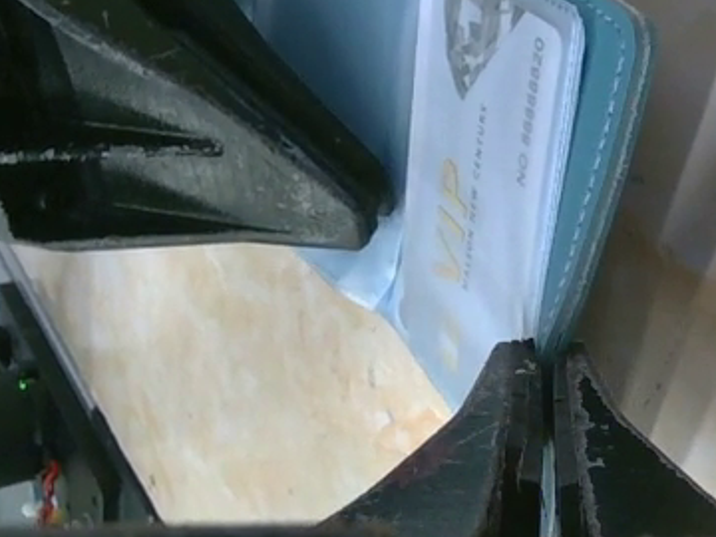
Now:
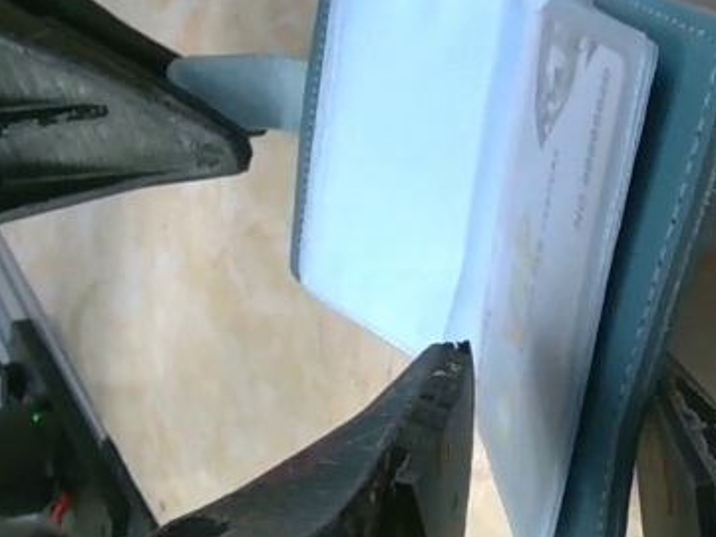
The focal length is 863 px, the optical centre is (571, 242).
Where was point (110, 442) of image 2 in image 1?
[98, 412]
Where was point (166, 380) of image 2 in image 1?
[149, 357]
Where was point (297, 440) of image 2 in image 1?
[280, 430]
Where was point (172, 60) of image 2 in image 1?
moved
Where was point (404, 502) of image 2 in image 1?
on the gripper
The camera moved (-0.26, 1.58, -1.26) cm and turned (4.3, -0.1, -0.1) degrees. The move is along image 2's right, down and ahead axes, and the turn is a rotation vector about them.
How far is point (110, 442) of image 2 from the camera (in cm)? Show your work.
Same point in image 1: (98, 412)
Lens distortion: small
Corrected for the turn = (98, 412) rotated by (-4.3, 0.1, 0.1) degrees = (91, 479)
Parallax in y = 479 − 442 = 37 px
Pixels from centre = 479 − 242 = 237 px
Depth = (focal length × move down − pixels from centre × move ahead) ÷ parallax = (863 × 1.58 − 237 × (-1.26)) ÷ 37 = (1363.54 − (-298.62)) ÷ 37 = 1662.16 ÷ 37 = 44.9 cm
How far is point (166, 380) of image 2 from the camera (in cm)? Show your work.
Same point in image 1: (149, 357)
Lens distortion: small
Corrected for the turn = (149, 357) rotated by (-4.3, 0.1, 0.1) degrees = (145, 423)
Parallax in y = 423 − 380 = 43 px
Pixels from centre = 423 − 242 = 181 px
Depth = (focal length × move down − pixels from centre × move ahead) ÷ parallax = (863 × 1.58 − 181 × (-1.26)) ÷ 43 = (1363.54 − (-228.06)) ÷ 43 = 1591.6 ÷ 43 = 37.0 cm
